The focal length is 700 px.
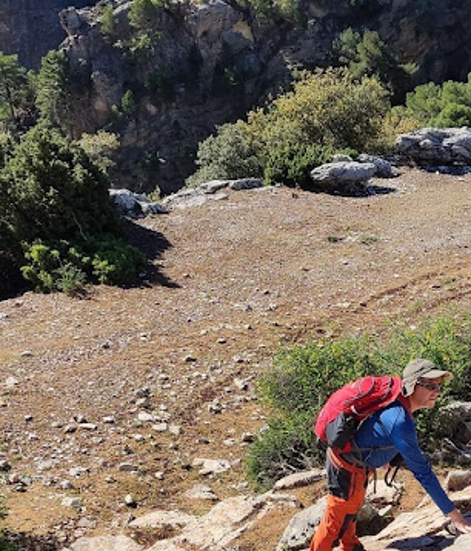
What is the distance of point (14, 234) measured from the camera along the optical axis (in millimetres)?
17234

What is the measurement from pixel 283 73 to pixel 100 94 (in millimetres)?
17227

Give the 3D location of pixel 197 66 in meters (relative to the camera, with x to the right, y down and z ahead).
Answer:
(-3.62, -19.90, 65.10)

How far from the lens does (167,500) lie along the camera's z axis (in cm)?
884

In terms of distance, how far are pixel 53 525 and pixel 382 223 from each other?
1395 cm

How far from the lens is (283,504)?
24.9 ft

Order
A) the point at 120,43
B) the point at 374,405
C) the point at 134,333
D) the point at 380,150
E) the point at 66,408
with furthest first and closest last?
the point at 120,43 → the point at 380,150 → the point at 134,333 → the point at 66,408 → the point at 374,405

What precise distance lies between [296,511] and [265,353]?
5490 mm

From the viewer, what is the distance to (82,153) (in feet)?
62.8

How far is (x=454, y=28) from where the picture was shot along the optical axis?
211ft

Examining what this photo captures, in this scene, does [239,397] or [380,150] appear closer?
[239,397]

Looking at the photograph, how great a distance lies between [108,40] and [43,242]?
52.2 meters

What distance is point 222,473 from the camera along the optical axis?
30.9ft

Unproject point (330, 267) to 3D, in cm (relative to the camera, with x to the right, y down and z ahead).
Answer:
(229, -22, 1698)

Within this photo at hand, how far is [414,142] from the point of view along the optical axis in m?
26.0

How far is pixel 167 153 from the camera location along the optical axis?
209 ft

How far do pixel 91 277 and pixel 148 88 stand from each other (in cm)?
5077

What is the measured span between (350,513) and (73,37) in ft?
216

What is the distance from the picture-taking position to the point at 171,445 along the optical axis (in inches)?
398

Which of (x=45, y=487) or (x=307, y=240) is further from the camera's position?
(x=307, y=240)

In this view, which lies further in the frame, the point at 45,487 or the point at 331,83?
the point at 331,83

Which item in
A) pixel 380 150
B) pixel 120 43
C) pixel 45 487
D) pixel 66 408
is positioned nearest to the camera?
pixel 45 487

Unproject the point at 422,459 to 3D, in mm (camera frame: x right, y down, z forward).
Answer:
(1298, 1262, 5017)
